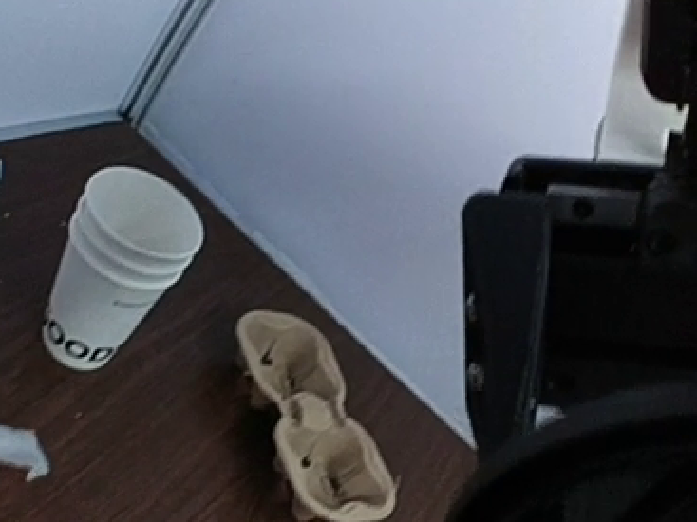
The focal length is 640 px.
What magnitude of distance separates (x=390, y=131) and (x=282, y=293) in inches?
8.63

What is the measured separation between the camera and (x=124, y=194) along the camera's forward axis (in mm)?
428

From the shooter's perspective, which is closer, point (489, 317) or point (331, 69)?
point (489, 317)

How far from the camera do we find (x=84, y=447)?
41.3 cm

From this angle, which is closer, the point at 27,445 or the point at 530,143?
the point at 27,445

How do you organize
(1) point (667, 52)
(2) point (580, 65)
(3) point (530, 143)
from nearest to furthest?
(1) point (667, 52), (2) point (580, 65), (3) point (530, 143)

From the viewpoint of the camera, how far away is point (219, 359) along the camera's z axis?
56.9 cm

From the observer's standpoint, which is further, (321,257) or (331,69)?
(321,257)

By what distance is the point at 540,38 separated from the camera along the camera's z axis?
0.63 m

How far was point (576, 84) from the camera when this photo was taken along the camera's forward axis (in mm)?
630

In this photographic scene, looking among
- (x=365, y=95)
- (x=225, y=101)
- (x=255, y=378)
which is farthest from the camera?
(x=225, y=101)

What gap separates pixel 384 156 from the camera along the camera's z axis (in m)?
0.73

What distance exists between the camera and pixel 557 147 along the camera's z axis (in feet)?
2.15

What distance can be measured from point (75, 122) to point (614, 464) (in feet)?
2.47

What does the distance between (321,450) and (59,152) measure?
41.8 centimetres

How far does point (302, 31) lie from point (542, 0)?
0.28 meters

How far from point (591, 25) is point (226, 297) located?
47.3 cm

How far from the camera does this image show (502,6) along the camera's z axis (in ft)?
2.09

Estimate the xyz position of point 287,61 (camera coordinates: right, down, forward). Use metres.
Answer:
(-0.072, -0.239, 0.741)

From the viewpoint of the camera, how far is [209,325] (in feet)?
1.95

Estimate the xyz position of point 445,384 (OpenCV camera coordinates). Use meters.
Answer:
(0.119, 0.151, 0.770)

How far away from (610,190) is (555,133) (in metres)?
0.53

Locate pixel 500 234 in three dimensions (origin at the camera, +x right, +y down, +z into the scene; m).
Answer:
(0.034, -0.006, 0.143)
